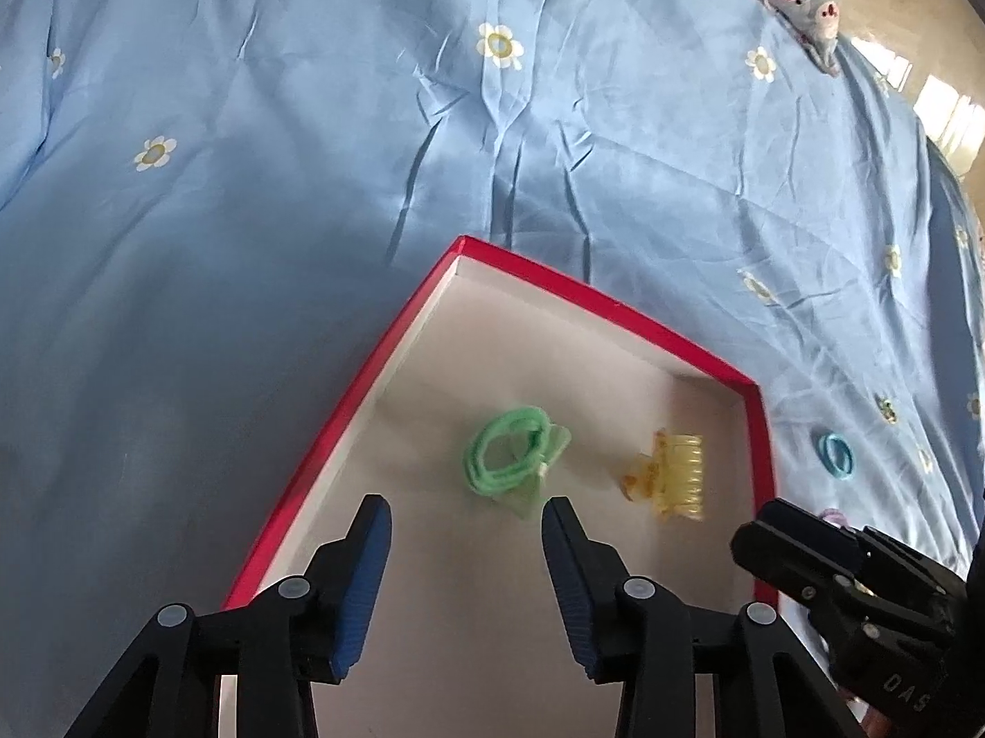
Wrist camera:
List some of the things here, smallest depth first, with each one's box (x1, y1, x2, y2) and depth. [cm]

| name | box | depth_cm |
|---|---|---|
| green hair tie | [463, 406, 571, 518] | 17.6 |
| yellow hair claw clip | [621, 429, 704, 521] | 17.6 |

